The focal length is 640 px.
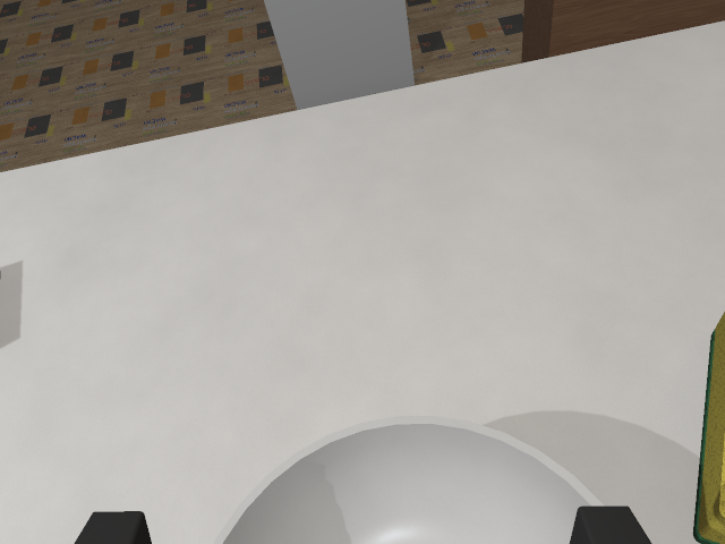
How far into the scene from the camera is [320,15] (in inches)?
60.10

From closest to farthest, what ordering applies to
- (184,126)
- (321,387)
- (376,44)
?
1. (321,387)
2. (376,44)
3. (184,126)

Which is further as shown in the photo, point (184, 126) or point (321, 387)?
point (184, 126)

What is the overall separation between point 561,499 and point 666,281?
127mm

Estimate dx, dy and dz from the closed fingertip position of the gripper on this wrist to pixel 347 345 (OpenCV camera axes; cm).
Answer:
(-0.7, -1.5, 17.9)

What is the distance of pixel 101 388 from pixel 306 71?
1.460 meters

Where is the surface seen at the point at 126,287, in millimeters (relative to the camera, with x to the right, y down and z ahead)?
(-124, 8, 337)

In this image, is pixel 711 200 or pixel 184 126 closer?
pixel 711 200

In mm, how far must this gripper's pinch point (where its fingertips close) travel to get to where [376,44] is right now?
1616

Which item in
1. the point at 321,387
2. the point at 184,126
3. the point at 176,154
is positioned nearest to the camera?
the point at 321,387

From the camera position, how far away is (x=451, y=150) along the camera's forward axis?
357mm

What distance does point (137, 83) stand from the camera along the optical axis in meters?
1.937

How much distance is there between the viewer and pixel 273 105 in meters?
1.775

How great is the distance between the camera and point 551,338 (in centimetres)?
28.2

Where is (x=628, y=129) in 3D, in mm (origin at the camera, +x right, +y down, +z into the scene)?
(143, -76, 345)

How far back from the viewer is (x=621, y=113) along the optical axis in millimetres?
353

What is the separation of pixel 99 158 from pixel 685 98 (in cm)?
34.6

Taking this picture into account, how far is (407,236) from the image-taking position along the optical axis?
0.327m

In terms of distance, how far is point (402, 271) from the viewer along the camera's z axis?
1.034ft

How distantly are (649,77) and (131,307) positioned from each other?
31.1 cm

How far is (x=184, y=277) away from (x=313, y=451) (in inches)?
5.82

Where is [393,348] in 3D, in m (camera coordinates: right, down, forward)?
(0.014, 0.035, 0.291)

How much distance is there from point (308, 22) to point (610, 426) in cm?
145.9

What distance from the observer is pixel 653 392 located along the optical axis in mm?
261

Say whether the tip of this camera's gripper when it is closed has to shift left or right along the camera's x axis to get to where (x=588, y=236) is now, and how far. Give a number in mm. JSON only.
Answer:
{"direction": "right", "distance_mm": 109}

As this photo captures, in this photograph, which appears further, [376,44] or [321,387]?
[376,44]
